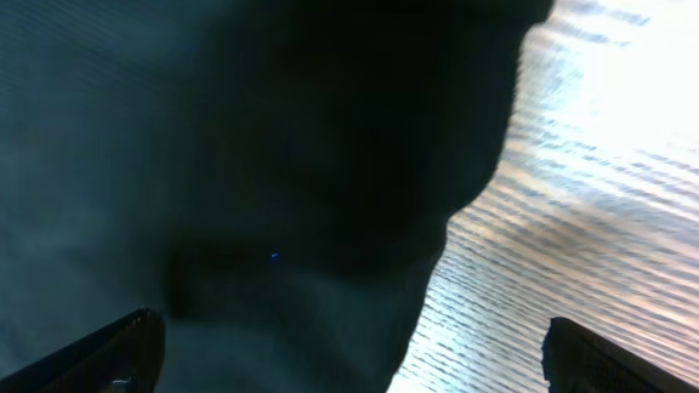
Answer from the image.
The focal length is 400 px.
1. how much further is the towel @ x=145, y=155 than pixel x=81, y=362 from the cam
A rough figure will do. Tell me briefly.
The towel @ x=145, y=155 is farther from the camera than pixel x=81, y=362 by 4 cm.
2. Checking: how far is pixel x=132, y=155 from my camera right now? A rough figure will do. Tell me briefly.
The distance between the lens and pixel x=132, y=155 is 11 cm.
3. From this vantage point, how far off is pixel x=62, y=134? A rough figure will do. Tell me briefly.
Measured from the camera, pixel x=62, y=134 is 11 cm away.
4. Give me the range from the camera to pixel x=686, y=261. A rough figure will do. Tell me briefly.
Pixel x=686, y=261 sits 11 cm from the camera.
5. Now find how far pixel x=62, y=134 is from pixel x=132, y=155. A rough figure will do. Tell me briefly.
The direct distance between pixel x=132, y=155 and pixel x=62, y=134 works out to 2 cm.
